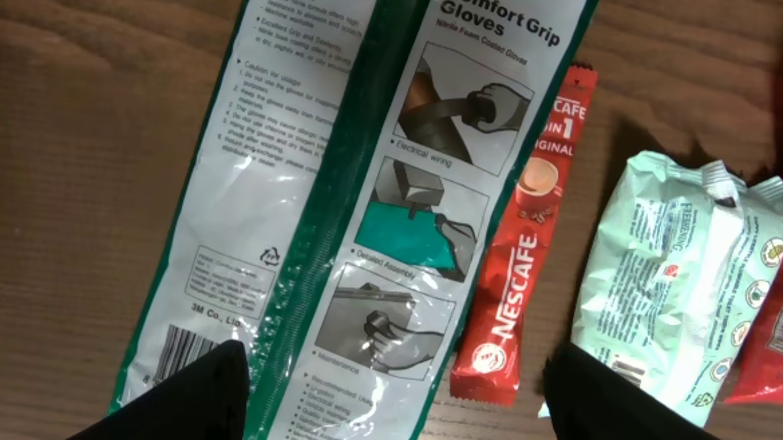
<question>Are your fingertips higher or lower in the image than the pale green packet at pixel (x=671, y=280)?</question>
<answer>lower</answer>
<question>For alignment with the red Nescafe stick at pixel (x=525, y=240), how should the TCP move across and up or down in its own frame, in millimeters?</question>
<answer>57 right, 23 down</answer>
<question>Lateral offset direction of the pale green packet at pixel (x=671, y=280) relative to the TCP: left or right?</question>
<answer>right</answer>
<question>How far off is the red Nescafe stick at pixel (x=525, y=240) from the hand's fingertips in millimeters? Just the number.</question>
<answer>114</answer>
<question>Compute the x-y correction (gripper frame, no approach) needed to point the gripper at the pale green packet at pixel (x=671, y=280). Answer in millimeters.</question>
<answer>120 right, 37 down</answer>
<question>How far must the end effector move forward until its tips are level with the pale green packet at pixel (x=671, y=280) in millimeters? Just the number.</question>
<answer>85</answer>
